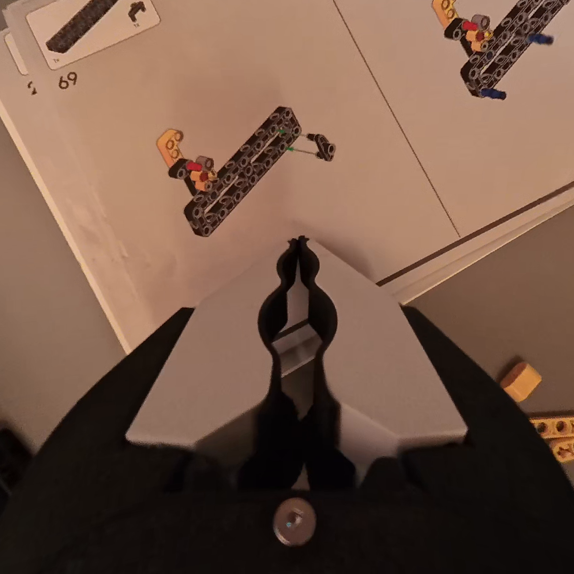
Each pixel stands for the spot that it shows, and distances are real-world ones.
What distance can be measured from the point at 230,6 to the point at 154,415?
0.177 m

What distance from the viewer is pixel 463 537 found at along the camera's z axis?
1.91 inches

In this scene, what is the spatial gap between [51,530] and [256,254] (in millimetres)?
113

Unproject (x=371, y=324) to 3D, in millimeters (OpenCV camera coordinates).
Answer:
(22, 9, 90)

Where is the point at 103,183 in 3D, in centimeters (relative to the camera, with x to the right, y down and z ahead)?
(-8.0, -4.6, 15.9)

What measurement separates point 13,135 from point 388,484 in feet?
0.652

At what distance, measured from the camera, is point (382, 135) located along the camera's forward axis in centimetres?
15.2

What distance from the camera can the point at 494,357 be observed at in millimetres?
151

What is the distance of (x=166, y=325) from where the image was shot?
9.2cm

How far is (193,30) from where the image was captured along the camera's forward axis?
0.159 metres

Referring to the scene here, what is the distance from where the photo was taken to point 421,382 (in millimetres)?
75

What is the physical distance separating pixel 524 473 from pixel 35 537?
0.249 ft

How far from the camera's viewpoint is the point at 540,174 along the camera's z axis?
5.67 inches

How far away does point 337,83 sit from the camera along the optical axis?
15.4cm

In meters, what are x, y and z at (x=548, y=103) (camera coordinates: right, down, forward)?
(0.114, -0.080, 0.146)

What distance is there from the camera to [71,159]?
159 millimetres
